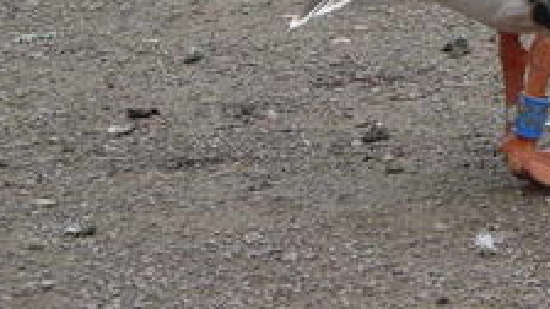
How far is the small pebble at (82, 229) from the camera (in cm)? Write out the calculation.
Endpoints: (64, 230), (97, 230)
Real size: about 8.0 cm
Size in pixels = 97 - 64 = 33 px
Focal length: about 3990 px
Distance = focal length * real size / size in pixels = 3990 * 8.0 / 33 = 967.3 cm
